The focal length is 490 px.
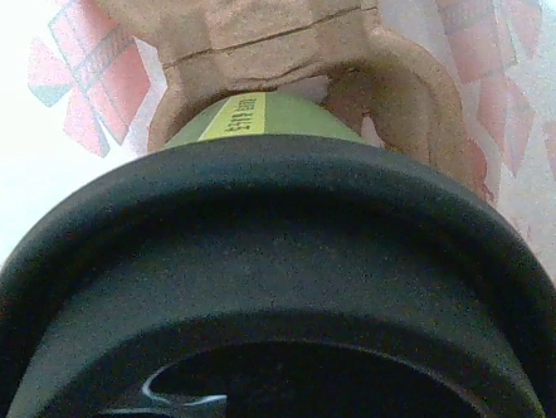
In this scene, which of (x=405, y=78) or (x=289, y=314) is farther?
(x=405, y=78)

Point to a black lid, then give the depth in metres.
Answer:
(271,270), 0.054 metres

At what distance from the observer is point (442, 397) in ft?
0.201

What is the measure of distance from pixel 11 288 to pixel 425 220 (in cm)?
5.4

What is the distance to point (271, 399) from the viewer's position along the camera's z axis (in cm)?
6.5

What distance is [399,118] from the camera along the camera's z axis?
0.535 ft

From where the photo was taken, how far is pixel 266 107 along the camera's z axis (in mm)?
123

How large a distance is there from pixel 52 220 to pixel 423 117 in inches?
4.92

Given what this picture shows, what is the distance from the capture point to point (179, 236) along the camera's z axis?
0.201 ft

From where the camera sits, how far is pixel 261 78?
0.154 meters

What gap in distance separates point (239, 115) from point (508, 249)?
2.71 inches

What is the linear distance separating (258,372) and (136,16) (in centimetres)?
11.8

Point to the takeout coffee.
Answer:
[261, 118]

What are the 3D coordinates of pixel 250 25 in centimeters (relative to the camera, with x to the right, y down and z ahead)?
(-0.8, -5.3, 13.9)

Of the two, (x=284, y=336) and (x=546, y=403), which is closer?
(x=284, y=336)

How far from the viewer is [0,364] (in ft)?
0.223

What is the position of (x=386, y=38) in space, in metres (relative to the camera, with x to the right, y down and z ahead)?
(0.031, -0.049, 0.138)

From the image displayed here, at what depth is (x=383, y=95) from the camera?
16.3 cm
